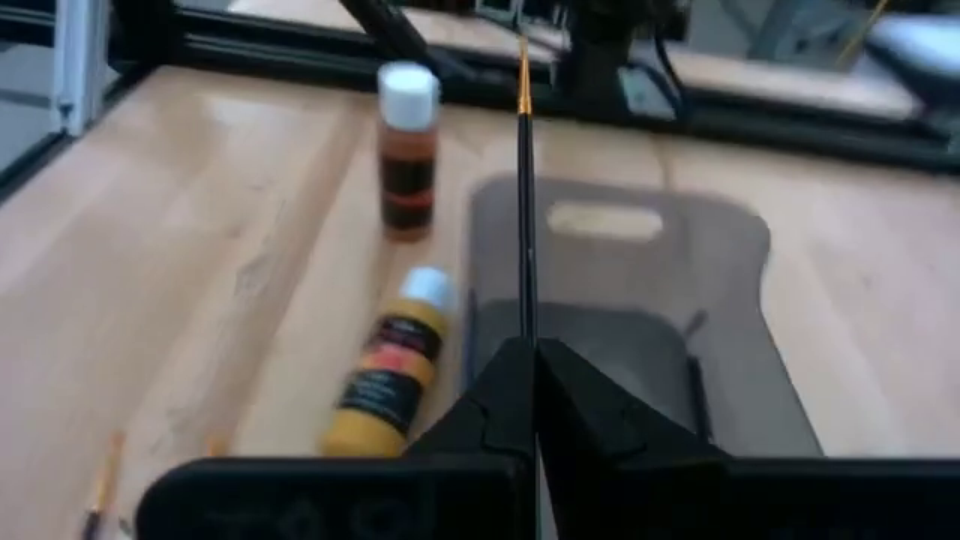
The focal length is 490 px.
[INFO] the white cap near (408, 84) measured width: 0.029 meters.
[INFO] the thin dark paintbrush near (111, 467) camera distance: 0.199 meters.
